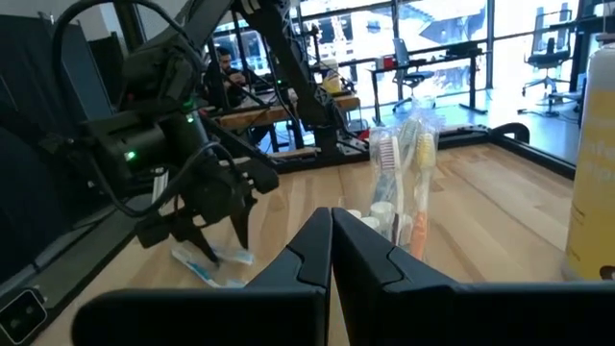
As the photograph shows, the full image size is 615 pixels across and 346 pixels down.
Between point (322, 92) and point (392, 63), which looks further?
point (392, 63)

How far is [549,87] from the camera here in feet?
11.71

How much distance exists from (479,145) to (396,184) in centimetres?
51.3

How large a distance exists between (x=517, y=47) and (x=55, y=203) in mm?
5257

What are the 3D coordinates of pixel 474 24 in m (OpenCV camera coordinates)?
(2.174, -1.874, 3.985)

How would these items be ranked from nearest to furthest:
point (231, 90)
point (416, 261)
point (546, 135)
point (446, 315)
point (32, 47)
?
point (446, 315), point (416, 261), point (231, 90), point (32, 47), point (546, 135)

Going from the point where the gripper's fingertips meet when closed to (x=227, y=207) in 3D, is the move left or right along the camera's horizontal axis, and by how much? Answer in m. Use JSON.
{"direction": "left", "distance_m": 0.096}

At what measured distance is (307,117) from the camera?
2.257 feet

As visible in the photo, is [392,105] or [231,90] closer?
[231,90]

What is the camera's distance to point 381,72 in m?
4.13

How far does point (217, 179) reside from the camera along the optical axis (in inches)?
13.21

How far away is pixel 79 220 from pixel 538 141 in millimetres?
4023

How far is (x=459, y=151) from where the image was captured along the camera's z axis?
2.179ft

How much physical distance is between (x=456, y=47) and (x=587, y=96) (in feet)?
14.19

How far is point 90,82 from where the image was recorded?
2.83 meters

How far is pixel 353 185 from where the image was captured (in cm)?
59.2

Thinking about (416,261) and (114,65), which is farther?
(114,65)

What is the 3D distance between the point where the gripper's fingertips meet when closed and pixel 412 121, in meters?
0.18

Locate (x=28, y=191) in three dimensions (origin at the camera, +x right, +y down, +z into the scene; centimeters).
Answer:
(-205.8, 16.1, 229.7)

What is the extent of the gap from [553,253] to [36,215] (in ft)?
10.03

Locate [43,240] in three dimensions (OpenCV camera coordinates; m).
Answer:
(-1.991, 0.538, 2.353)

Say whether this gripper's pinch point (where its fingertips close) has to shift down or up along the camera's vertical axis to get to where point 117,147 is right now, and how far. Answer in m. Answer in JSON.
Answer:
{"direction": "up", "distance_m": 0.040}

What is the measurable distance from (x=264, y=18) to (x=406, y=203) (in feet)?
1.39

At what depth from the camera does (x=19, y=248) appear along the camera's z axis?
216.9cm

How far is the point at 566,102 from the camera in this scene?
3302mm

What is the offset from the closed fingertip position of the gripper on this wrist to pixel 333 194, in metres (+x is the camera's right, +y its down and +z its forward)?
(0.042, 0.026, 0.465)

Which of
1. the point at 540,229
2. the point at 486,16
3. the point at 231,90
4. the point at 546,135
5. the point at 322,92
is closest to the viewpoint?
the point at 540,229
